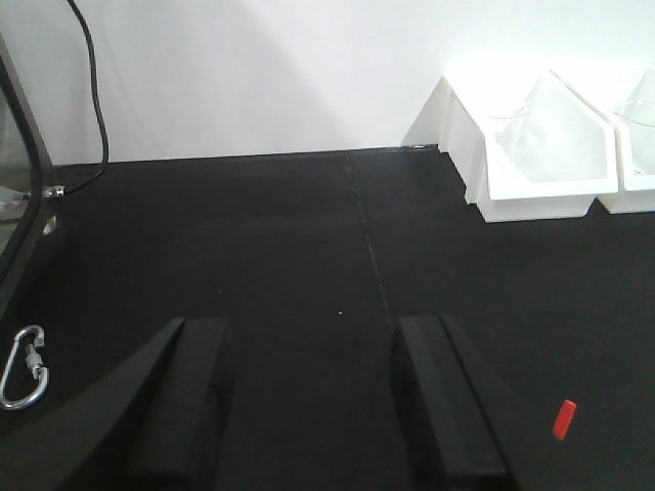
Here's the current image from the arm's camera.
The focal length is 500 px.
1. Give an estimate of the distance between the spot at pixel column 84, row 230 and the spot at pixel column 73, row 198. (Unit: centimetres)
roughly 8.3 cm
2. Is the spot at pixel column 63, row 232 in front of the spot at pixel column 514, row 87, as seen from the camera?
Yes
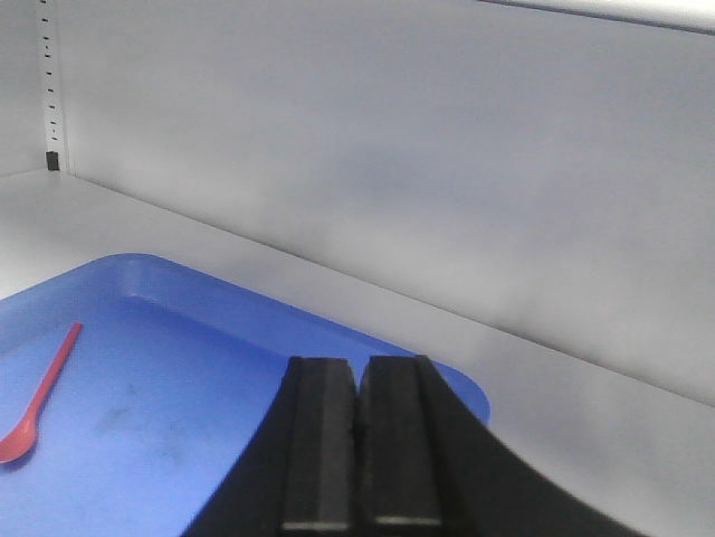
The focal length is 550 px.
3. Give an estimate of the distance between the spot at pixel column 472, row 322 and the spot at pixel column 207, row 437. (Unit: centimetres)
roughly 26.4 cm
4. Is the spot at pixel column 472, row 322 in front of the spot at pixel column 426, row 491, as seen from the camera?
No
